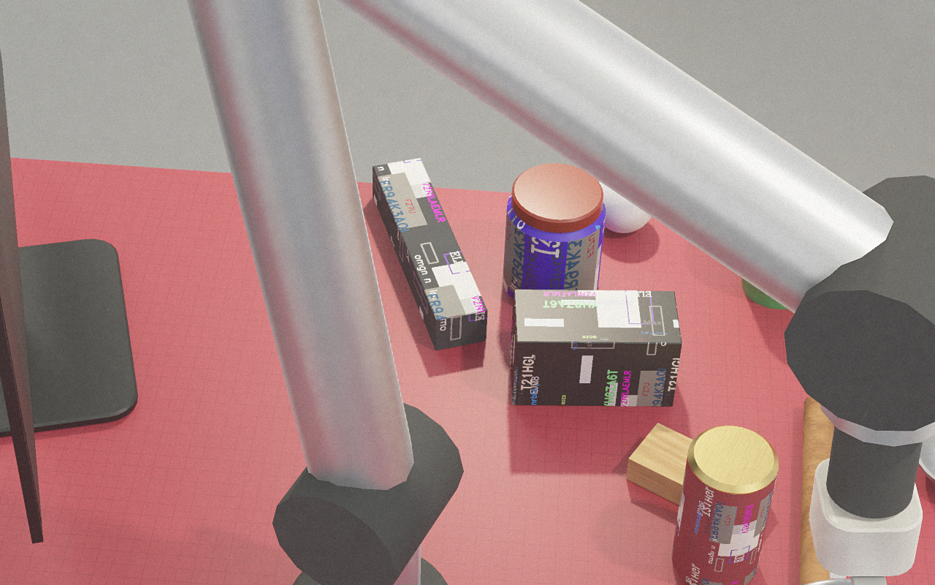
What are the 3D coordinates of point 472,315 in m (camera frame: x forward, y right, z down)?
(1.628, 0.004, 0.019)

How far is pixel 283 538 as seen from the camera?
1.307 m

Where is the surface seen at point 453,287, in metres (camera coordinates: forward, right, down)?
(1.648, -0.012, -0.004)

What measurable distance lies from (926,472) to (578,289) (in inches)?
13.06

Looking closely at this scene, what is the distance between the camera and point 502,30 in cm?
98.6

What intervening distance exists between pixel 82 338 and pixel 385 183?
0.308 m

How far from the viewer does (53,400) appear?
157.5 cm

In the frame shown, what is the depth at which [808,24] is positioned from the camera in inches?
124.44

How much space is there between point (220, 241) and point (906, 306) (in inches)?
35.33

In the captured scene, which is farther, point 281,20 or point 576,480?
point 576,480

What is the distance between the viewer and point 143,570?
146.4 centimetres

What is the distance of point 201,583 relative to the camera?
1.456 metres

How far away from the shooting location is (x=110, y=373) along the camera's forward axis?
1.599m

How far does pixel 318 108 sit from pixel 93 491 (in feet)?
1.759

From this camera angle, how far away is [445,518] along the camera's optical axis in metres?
1.510

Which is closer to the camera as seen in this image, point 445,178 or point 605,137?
point 605,137
